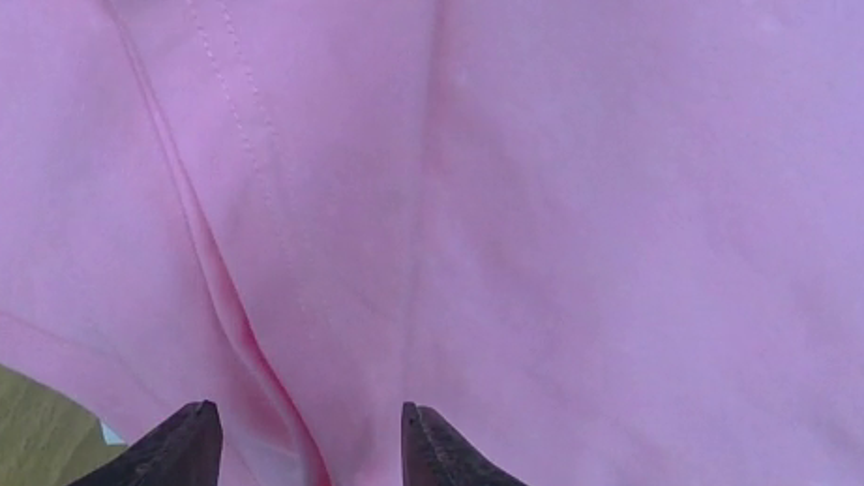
How far in the gripper's pointing direction does the fabric at <550, 158> lie beyond the fingertips?
5.7 cm
Looking at the image, is the fabric at <550, 158> situated on the gripper's left or right?
right
